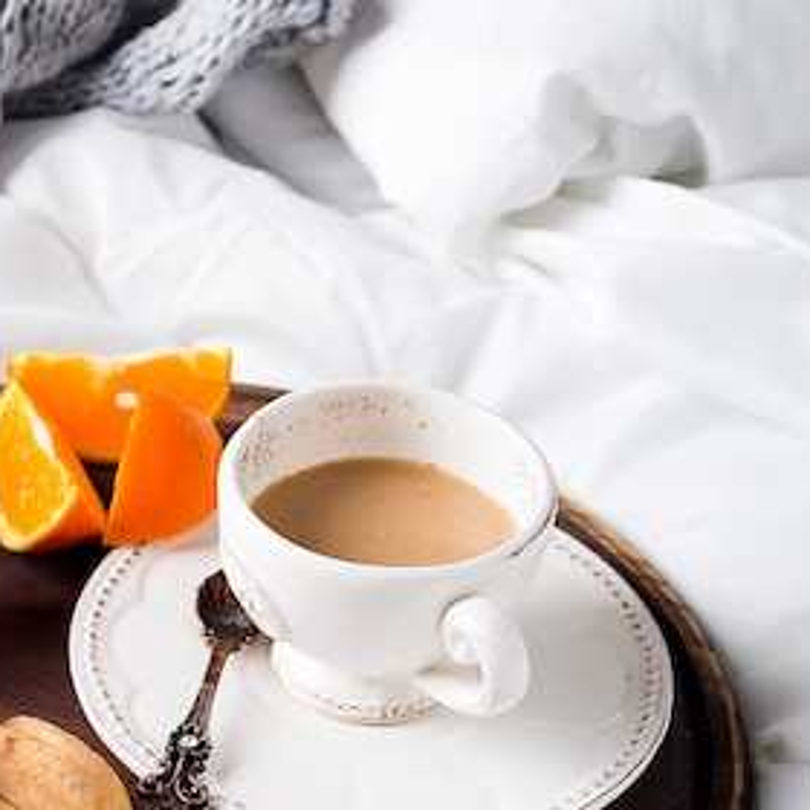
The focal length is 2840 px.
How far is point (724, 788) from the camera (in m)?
0.743
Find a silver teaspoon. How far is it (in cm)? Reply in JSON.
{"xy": [195, 727], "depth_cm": 73.7}
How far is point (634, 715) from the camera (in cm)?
74.8
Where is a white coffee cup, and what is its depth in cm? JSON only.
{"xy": [371, 597], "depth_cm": 70.6}
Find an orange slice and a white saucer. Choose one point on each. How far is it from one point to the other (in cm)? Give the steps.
Orange slice: at (120, 389), depth ≈ 83.9 cm
White saucer: at (383, 765), depth ≈ 73.7 cm
Difference in the image plane ≈ 12.3 cm
Depth difference = 83.9 - 73.7 = 10.2 cm
Straight-line distance = √(difference in the image plane² + depth difference²) = √(12.3² + 10.2²) = 16.0 cm
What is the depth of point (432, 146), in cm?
89.4
